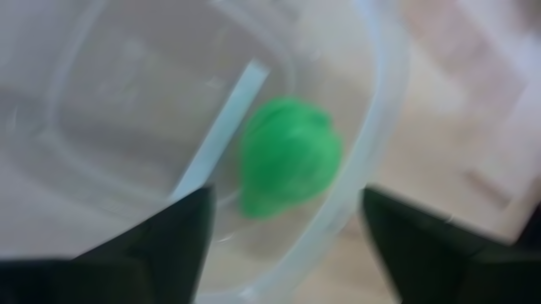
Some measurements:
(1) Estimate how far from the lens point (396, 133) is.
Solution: Around 8.4 inches.
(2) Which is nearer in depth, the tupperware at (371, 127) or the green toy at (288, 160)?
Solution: Going with the green toy.
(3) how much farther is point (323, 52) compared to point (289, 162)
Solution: 1.4 inches.
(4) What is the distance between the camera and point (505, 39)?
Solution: Somewhere near 9.1 inches.
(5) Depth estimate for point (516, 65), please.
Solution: Estimated at 9.6 inches.
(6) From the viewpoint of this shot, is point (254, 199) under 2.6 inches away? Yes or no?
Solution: no
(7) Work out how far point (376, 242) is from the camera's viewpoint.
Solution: That's 3.8 inches.
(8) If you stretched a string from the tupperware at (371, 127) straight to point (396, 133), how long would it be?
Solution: It's about 1.0 inches.
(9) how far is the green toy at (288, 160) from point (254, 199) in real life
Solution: Straight line: 1.5 inches.
